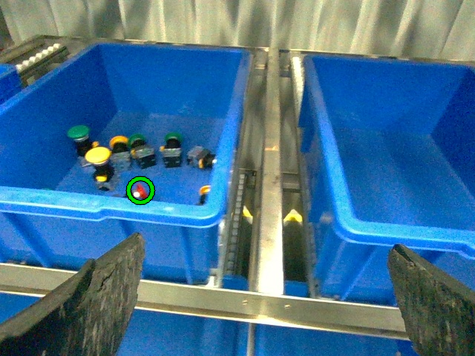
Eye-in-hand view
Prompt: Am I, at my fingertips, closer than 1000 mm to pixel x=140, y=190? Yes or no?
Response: yes

